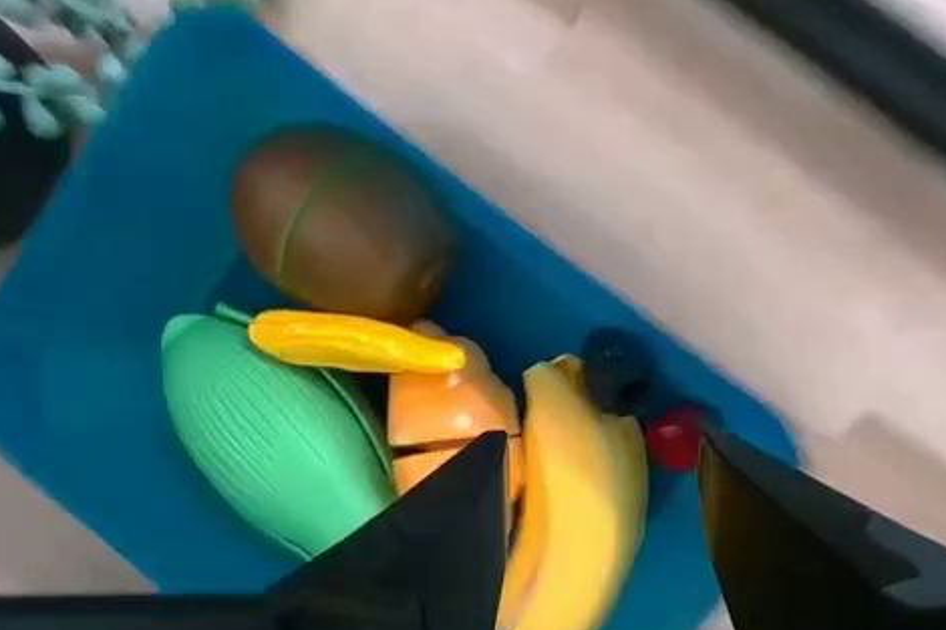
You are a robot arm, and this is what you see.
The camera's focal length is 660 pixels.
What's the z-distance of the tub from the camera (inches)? 7.3 in
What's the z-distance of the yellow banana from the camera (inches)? 7.2 in
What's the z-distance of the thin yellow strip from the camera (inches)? 6.9 in
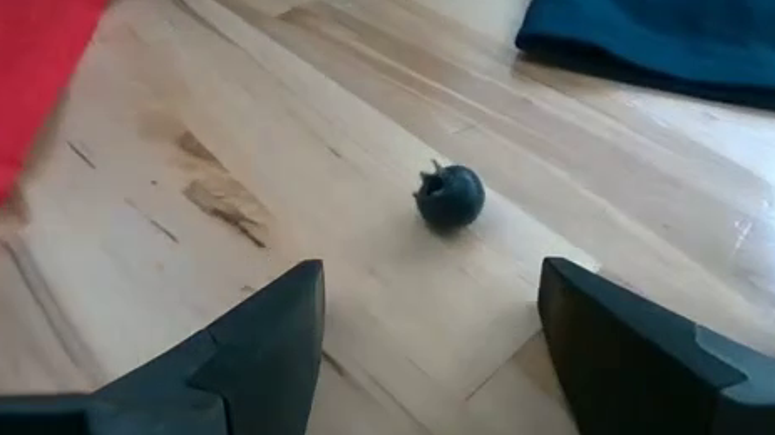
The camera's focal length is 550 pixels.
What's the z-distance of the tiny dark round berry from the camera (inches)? 4.6 in
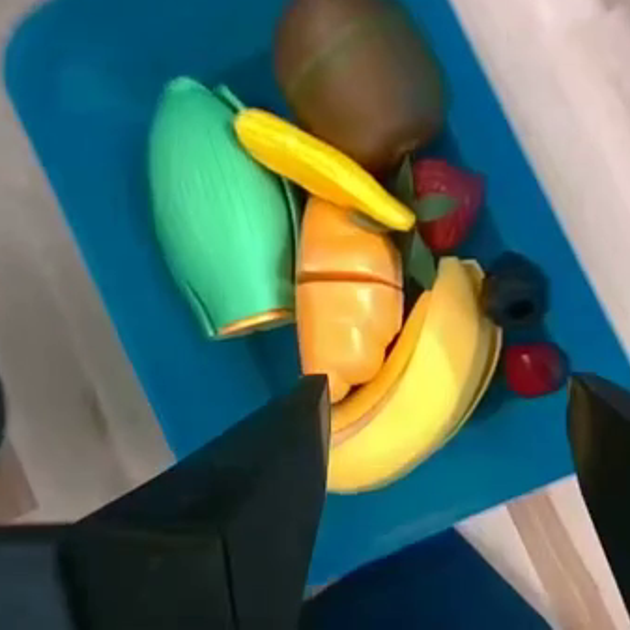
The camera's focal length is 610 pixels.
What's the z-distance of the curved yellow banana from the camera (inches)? 7.9 in
